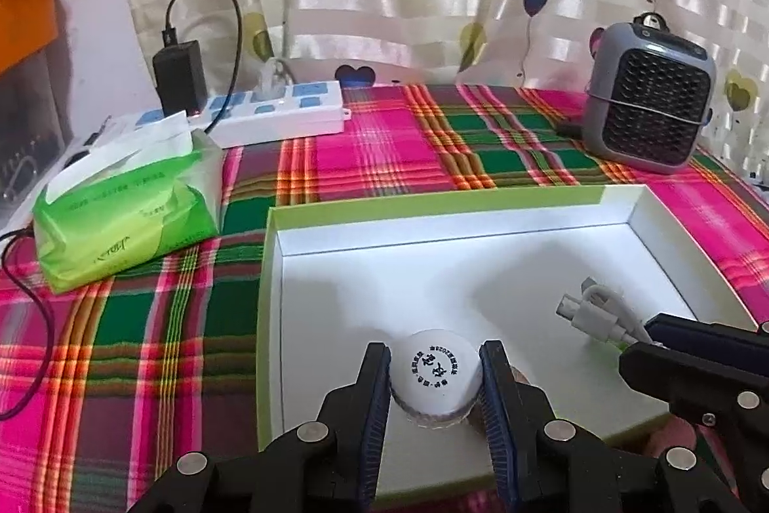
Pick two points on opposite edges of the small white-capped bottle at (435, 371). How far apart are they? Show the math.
True size ≈ 2.9 cm
Edge pixels: (435, 328), (435, 427)
Apparent size = 427 − 328 = 99 px
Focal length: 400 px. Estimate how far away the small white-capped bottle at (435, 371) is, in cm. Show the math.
Distance from the camera = focal length × true size ÷ apparent size = 400 × 2.9 ÷ 99 = 11.7 cm
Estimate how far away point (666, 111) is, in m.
0.300
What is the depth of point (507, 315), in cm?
20.5
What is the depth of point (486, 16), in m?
0.386
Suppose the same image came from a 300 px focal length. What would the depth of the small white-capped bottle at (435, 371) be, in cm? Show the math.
Distance from the camera = focal length × true size ÷ apparent size = 300 × 2.9 ÷ 99 = 8.8 cm
